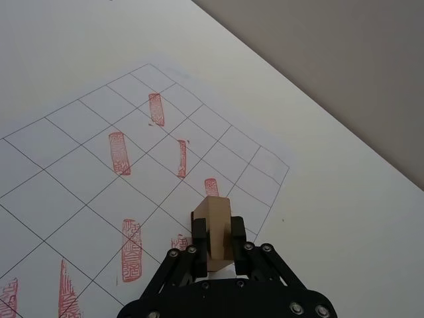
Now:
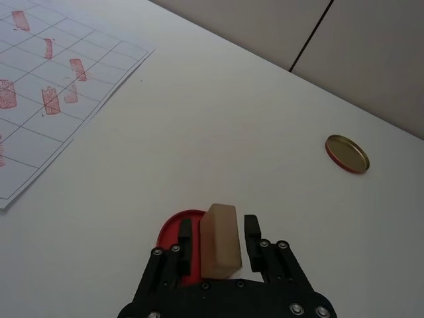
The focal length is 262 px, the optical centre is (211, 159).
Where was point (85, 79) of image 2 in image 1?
hidden
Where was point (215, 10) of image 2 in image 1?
[368, 110]
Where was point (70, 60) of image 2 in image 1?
[205, 182]
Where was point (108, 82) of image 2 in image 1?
[248, 226]
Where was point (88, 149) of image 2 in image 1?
out of view
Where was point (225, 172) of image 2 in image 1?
out of view
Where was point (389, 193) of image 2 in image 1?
out of view
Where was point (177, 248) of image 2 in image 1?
on the gripper
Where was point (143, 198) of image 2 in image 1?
out of view
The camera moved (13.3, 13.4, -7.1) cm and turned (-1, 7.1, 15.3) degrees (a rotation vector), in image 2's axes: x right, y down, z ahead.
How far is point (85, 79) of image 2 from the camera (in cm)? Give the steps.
Same point in image 1: hidden, so can't triangulate
Depth by eye ≈ 28.6 cm
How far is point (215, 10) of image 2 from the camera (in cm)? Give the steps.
Same point in image 1: (368, 110)
Lens distortion: small
Without the rotation = (368, 110) rotated by (1, -7.1, -15.3) degrees = (310, 75)
Disparity in x = 310 − 215 = 95 px
Pixels from centre = 310 − 211 = 99 px
Depth = (focal length × move right − pixels from centre × move ahead) ÷ disparity = (262 × 13.3 − 99 × (-7.1)) ÷ 95 = (3484.6 − (-702.9)) ÷ 95 = 4187.5 ÷ 95 = 44.1 cm
